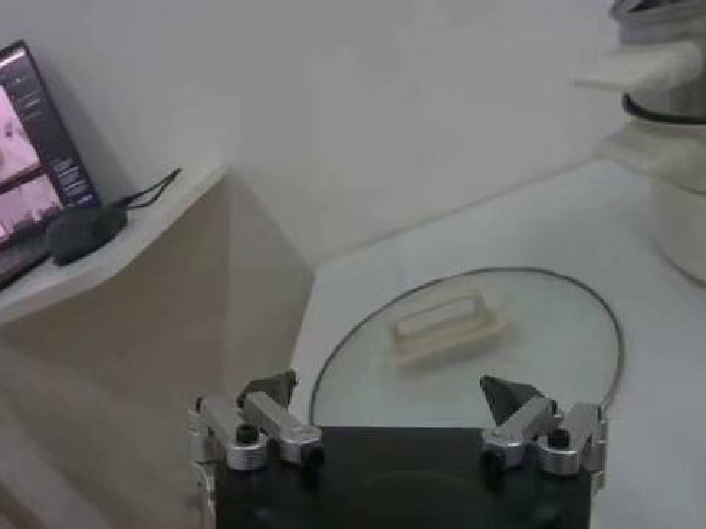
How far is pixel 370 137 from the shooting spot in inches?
26.51

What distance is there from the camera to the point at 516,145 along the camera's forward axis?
659 millimetres

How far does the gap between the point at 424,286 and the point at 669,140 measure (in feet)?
0.954

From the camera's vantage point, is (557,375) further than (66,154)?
No

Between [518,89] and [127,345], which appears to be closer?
[518,89]

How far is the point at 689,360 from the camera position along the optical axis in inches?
12.77

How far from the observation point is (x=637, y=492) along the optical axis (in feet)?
0.883

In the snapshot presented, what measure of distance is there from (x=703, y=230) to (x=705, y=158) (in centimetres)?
6.5

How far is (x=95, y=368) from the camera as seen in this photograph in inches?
35.45

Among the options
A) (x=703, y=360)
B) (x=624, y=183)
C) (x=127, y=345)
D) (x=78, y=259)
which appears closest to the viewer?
(x=703, y=360)

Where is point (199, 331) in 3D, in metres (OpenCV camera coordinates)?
(-0.269, 0.117, 0.841)

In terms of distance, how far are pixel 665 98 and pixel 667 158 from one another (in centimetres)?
4.2

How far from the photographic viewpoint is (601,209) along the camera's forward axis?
1.764 feet

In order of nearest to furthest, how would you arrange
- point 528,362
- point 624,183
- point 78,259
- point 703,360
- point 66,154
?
point 703,360 < point 528,362 < point 78,259 < point 624,183 < point 66,154

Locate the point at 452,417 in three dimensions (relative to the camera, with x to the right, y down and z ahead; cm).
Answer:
(7.9, 12.2, 37.2)

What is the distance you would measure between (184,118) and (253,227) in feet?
0.607

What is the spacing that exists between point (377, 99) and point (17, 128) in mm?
504

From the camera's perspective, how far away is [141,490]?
104.1 centimetres

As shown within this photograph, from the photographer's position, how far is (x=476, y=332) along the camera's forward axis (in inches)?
15.60

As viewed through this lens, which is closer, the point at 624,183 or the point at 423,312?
the point at 423,312

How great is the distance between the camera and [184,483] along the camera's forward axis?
102.0cm

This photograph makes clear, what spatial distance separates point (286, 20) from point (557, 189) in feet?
1.382

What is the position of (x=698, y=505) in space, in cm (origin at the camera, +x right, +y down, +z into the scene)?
(19.0, 13.3, 25.0)
